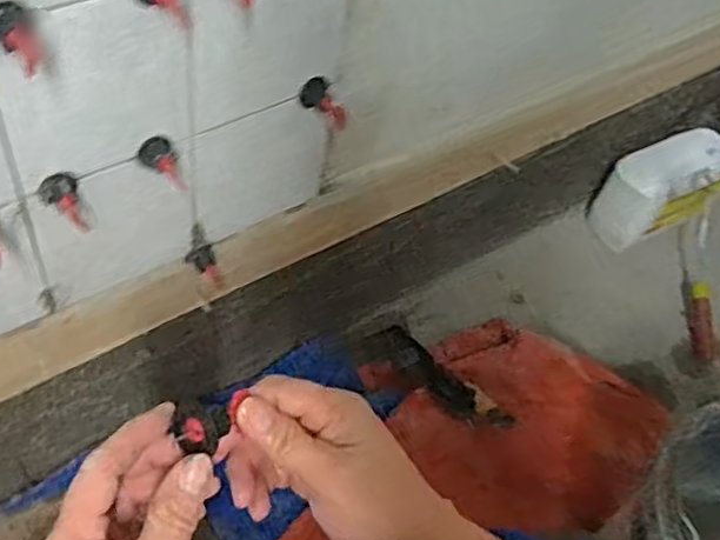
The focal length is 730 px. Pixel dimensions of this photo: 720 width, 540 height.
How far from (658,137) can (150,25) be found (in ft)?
3.338

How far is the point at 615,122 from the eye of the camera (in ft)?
4.134

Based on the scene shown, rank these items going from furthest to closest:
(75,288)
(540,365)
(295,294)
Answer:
(540,365)
(295,294)
(75,288)

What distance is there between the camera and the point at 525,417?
1064 millimetres

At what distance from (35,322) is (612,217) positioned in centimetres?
103.0

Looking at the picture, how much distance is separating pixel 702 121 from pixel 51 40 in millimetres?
1140

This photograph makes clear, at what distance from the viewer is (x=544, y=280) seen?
1.412m

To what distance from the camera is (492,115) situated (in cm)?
93.1

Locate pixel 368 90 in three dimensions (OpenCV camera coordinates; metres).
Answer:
(0.003, -0.184, 0.751)

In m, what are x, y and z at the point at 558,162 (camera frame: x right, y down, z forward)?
(0.315, -0.181, 1.285)

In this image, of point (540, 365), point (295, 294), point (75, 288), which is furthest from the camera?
point (540, 365)

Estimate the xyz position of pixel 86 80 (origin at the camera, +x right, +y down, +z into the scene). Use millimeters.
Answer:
(-199, -137, 497)

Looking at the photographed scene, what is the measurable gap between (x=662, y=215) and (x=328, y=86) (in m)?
0.861

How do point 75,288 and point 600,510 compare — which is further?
point 600,510

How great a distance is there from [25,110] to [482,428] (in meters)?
0.763

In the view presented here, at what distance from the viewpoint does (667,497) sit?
74.2cm

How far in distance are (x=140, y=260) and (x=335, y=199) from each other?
0.233m

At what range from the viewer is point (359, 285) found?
1165mm

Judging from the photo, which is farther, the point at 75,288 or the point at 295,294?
the point at 295,294

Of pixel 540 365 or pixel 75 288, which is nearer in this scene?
pixel 75 288

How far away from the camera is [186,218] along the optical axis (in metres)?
0.678

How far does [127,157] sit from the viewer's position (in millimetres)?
569

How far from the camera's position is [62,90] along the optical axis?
489mm
